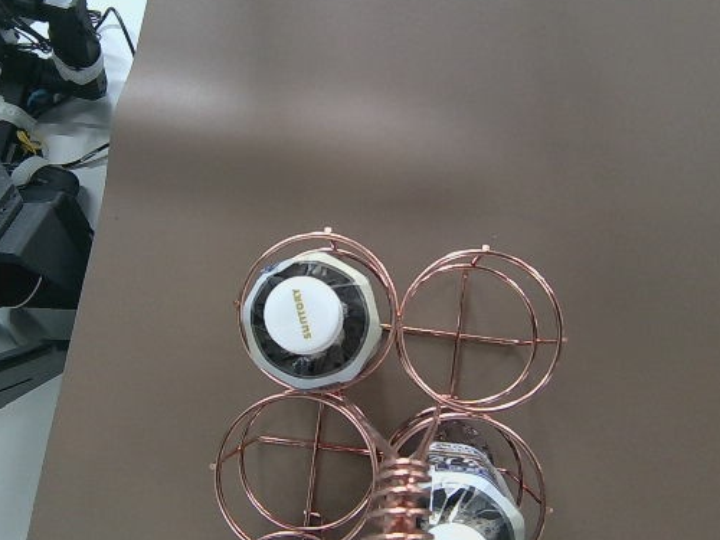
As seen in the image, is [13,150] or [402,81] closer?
[402,81]

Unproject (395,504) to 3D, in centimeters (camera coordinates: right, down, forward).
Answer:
(1.4, 9.1, 25.7)

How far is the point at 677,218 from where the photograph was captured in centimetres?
47.5

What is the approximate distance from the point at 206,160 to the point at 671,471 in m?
0.39

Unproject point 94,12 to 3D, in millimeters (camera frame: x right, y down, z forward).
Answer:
(-242, -235, 607)

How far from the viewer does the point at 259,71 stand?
0.50 m

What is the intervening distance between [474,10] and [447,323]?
0.758ft

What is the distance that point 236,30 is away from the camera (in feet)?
1.65

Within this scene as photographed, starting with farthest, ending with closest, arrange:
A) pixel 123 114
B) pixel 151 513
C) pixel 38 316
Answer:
pixel 38 316
pixel 123 114
pixel 151 513

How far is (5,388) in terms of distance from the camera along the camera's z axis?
49.0 centimetres

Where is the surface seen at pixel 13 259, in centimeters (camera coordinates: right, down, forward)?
(-23.4, -0.7, 44.6)

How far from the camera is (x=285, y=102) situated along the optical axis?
494 mm

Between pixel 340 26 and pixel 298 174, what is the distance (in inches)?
4.58

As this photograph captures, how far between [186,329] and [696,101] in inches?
15.65

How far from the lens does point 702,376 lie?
0.46 m

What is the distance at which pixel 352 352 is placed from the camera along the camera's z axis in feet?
0.95

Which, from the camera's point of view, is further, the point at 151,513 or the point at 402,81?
the point at 402,81

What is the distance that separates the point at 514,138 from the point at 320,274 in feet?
0.84

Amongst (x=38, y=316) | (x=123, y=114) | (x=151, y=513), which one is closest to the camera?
(x=151, y=513)

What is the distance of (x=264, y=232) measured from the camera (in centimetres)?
48.3

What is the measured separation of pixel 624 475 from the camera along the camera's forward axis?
1.491ft

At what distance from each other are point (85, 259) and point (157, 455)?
6.52 inches

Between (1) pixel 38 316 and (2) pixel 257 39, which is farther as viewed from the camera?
(1) pixel 38 316
